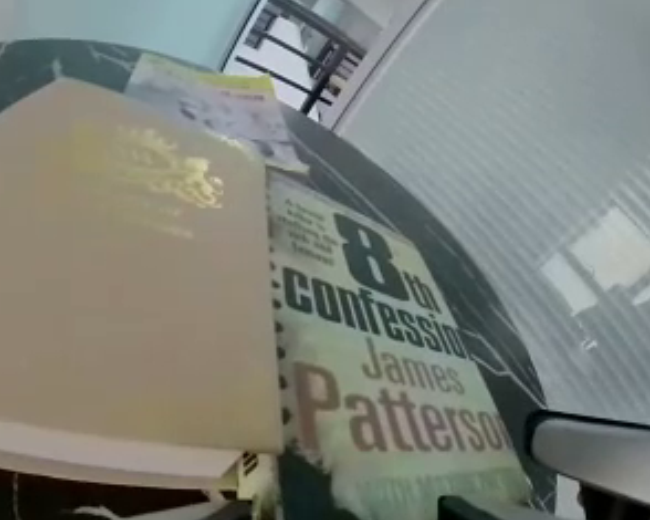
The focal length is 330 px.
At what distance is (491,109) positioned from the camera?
61.8 centimetres

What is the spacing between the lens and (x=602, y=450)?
9.7 centimetres

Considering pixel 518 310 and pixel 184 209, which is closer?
pixel 184 209

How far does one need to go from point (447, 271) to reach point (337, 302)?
314 millimetres

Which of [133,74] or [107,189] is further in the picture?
[133,74]

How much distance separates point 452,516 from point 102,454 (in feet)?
0.326

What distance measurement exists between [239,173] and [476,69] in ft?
2.179

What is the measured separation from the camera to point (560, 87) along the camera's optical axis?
527mm

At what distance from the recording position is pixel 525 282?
0.544 m

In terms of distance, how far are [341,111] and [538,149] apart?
19.66 inches

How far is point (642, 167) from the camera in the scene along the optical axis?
1.393ft

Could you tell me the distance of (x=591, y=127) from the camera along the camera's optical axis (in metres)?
0.487

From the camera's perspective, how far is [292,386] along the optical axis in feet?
0.402

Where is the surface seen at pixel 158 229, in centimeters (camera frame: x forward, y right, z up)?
(13.4, -6.8, 1.5)

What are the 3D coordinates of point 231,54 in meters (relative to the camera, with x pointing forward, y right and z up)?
(1.454, -0.422, 0.936)

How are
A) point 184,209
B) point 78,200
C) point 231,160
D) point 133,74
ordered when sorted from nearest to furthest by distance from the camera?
point 78,200 < point 184,209 < point 231,160 < point 133,74

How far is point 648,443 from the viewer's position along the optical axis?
8.5 cm

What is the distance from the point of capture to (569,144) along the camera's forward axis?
51.3 centimetres

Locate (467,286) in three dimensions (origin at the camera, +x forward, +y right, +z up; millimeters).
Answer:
(458, 205, -33)

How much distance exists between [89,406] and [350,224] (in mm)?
225

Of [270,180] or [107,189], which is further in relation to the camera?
[270,180]

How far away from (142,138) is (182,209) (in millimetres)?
65

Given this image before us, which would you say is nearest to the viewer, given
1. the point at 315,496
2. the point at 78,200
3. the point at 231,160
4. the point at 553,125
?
the point at 315,496
